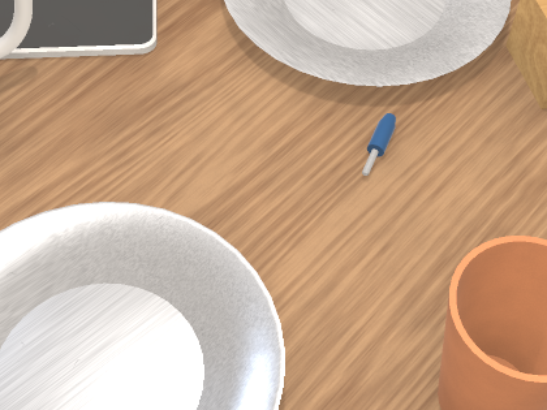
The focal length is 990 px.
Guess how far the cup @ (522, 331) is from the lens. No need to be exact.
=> 472 millimeters.
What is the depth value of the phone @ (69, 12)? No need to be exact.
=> 615 millimeters.
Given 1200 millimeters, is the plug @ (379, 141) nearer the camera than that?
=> Yes.
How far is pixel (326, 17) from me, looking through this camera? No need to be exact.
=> 624 millimeters.
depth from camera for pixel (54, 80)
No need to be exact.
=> 595 millimeters.
